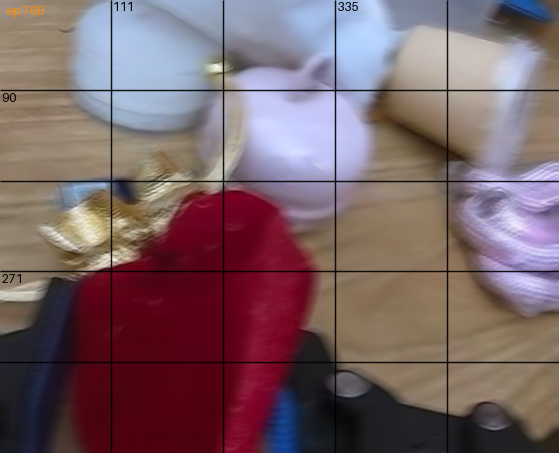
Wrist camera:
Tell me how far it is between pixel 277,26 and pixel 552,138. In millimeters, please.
~268 millimetres

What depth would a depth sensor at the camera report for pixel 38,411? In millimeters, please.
~73 millimetres

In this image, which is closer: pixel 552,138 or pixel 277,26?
pixel 277,26

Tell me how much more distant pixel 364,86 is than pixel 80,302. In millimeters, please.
~82 millimetres

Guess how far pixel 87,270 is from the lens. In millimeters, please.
~134 millimetres

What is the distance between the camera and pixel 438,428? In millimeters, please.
~81 millimetres

